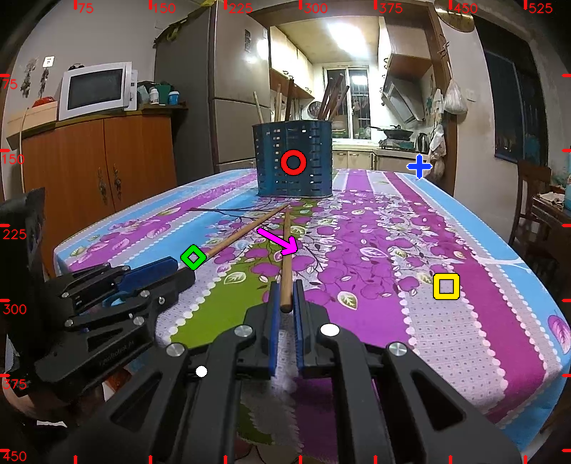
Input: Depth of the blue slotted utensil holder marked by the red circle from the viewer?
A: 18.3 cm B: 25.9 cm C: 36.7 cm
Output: C
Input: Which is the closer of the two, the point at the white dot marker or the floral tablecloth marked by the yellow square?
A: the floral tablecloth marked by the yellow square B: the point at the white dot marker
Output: B
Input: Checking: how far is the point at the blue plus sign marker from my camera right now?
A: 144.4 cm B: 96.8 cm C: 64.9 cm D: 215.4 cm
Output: A
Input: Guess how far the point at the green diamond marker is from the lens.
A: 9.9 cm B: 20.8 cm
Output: B
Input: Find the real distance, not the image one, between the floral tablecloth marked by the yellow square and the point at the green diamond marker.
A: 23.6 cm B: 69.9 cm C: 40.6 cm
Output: A
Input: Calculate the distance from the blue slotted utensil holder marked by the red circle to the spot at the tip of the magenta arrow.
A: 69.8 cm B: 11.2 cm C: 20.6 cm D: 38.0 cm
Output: C
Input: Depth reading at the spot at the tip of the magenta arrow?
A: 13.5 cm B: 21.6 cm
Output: B
